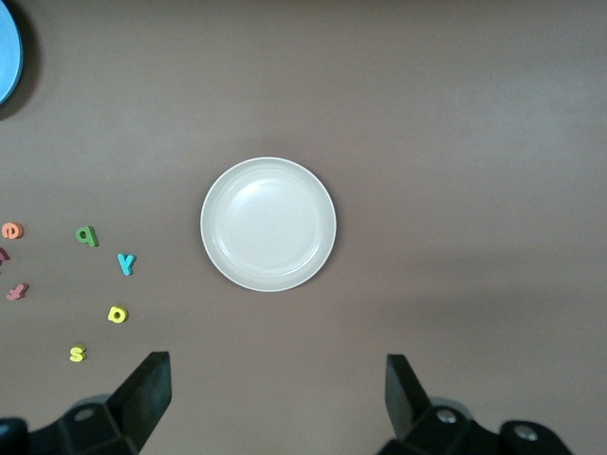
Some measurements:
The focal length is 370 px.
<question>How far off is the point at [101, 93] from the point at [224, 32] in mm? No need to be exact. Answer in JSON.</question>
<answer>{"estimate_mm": 204}</answer>
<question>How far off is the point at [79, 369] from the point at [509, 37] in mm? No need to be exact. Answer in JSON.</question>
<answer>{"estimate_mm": 842}</answer>
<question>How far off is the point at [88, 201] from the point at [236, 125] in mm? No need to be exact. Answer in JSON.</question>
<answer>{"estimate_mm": 258}</answer>
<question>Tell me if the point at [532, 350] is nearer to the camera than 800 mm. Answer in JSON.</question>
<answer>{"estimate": true}</answer>
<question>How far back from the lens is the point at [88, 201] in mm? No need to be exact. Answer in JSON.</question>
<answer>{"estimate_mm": 561}</answer>
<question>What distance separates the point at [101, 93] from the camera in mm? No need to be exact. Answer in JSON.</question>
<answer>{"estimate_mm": 541}</answer>
